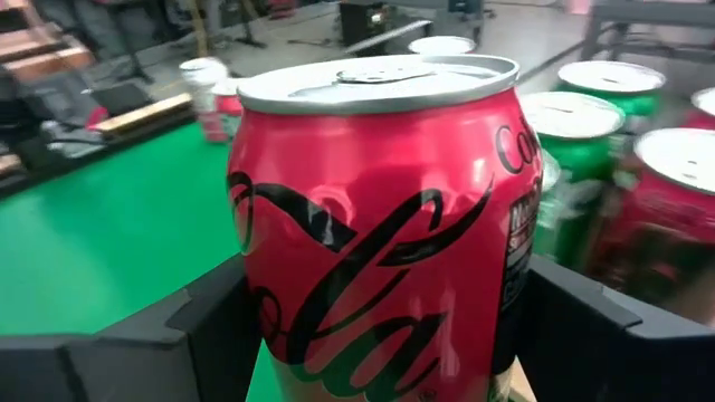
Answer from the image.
the red can z distance from camera - 5.9cm.
the red can up/down from approach axis (gripper frame) - Up: 3.1cm.
